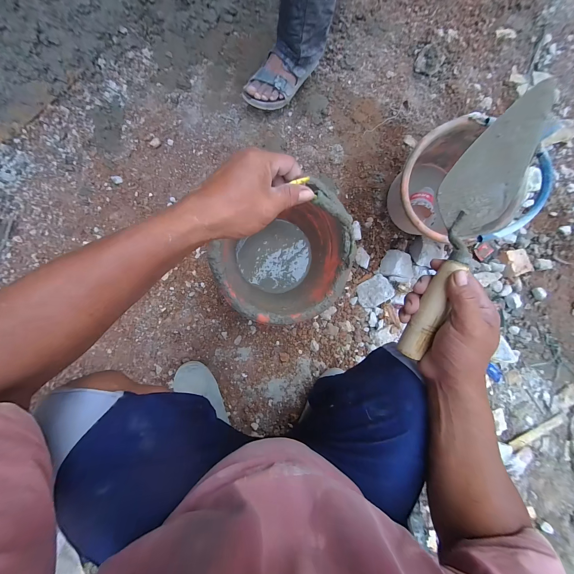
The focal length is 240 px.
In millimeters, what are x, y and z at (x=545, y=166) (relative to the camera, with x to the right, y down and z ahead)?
(573, -267, 540)

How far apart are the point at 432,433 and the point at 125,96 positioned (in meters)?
1.04

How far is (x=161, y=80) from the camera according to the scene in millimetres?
696

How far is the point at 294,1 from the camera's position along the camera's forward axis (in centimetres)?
49.5

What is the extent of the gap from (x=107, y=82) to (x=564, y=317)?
160.7 cm

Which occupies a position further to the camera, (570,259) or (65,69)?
(570,259)

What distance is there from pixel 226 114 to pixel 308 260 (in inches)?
18.87

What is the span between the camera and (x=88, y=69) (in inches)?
26.84

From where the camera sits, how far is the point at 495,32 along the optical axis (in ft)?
2.72

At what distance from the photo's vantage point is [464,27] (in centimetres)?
80.8

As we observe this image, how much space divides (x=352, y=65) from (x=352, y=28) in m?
0.14

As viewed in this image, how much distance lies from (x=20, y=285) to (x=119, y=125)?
713 mm

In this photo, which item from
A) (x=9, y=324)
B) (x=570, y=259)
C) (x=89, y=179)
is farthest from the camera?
(x=570, y=259)

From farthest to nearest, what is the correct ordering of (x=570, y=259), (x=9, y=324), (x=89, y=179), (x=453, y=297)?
(x=570, y=259) → (x=89, y=179) → (x=453, y=297) → (x=9, y=324)

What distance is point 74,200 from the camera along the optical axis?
2.178ft

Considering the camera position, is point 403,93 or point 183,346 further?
point 403,93

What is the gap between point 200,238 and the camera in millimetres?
235

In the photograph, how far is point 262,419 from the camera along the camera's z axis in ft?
2.20

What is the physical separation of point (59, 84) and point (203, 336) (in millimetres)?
798

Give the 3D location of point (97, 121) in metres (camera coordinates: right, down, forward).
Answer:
(-0.530, -0.462, 0.681)

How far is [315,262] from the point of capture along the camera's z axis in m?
0.60

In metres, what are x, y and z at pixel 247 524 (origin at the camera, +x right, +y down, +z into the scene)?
(-0.035, 0.209, 0.214)

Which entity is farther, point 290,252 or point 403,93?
point 403,93
